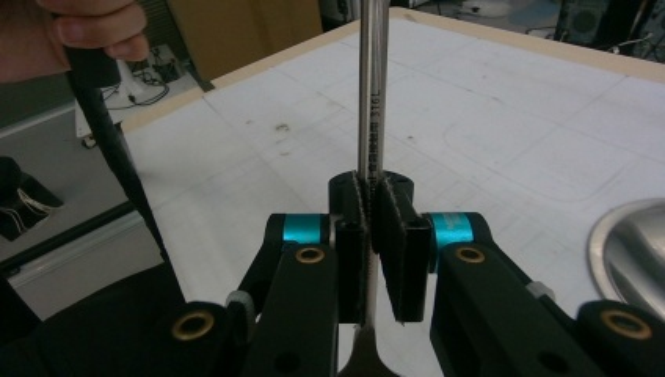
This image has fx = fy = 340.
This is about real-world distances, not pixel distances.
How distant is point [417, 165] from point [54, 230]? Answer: 154.2 cm
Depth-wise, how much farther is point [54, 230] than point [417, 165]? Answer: 99.0 cm
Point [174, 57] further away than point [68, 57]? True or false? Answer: True
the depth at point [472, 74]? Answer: 43.8 cm
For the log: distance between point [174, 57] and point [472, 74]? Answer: 219.1 cm
